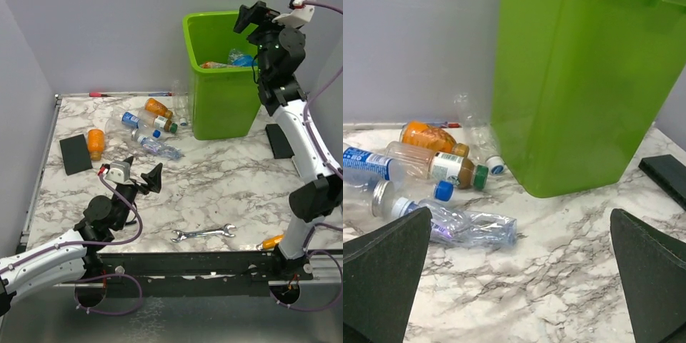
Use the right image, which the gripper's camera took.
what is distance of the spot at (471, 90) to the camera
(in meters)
around 0.683 m
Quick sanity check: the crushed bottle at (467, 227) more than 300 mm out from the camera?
yes
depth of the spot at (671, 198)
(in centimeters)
around 61.8 cm
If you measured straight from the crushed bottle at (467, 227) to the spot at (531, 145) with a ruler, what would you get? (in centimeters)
around 16.9 cm
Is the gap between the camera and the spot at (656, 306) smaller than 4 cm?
no
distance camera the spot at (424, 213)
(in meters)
around 0.145 m
